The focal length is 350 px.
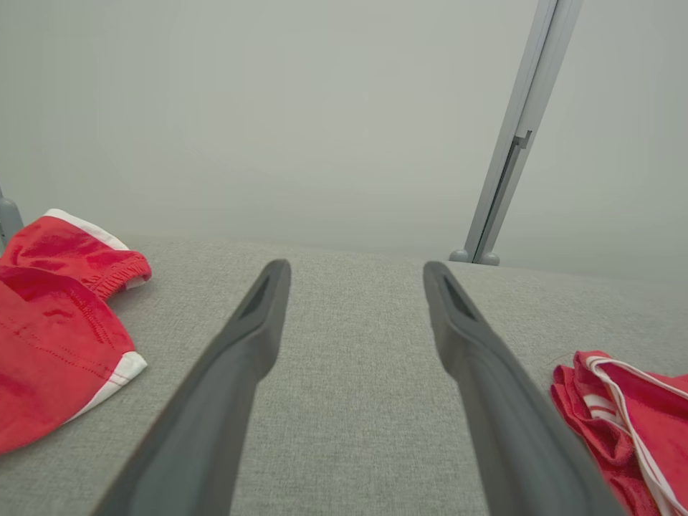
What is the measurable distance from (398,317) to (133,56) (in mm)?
628

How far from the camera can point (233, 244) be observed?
45.1cm

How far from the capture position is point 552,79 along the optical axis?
568mm

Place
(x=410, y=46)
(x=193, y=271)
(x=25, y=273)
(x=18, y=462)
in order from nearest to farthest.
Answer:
1. (x=18, y=462)
2. (x=25, y=273)
3. (x=193, y=271)
4. (x=410, y=46)

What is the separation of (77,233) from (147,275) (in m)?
0.079

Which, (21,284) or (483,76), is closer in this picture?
(21,284)

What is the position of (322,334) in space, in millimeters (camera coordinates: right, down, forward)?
(-18, 65, 301)

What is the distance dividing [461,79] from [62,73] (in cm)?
69.5

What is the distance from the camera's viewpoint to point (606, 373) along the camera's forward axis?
0.751 ft

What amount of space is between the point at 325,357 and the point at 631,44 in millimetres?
709

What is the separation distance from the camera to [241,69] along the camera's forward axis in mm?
592

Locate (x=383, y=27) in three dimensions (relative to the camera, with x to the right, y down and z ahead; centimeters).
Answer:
(6.3, -37.3, 54.7)

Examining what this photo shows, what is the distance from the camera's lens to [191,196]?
715 mm

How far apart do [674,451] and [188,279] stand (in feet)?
1.321

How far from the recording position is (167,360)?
266 millimetres

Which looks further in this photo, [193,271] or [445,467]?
[193,271]

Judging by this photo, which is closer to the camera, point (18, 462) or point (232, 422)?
point (232, 422)

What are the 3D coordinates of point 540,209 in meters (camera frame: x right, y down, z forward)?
(0.405, -0.099, 0.689)

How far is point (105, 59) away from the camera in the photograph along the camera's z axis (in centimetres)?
59.6

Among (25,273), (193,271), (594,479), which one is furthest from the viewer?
(193,271)

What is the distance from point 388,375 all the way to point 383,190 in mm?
478

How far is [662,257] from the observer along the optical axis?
72.3 centimetres

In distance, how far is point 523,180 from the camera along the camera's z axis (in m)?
0.663
